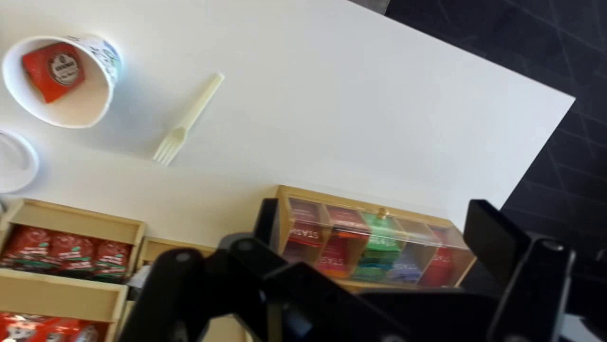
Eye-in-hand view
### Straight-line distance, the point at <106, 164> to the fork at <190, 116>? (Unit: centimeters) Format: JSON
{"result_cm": 14.0}

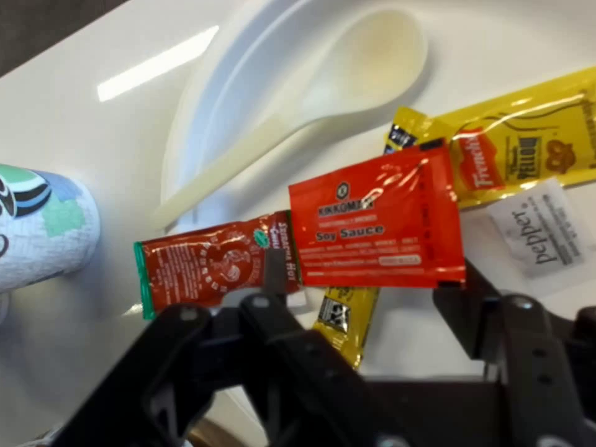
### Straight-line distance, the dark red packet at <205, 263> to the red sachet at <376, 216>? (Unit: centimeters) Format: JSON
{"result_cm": 8.3}

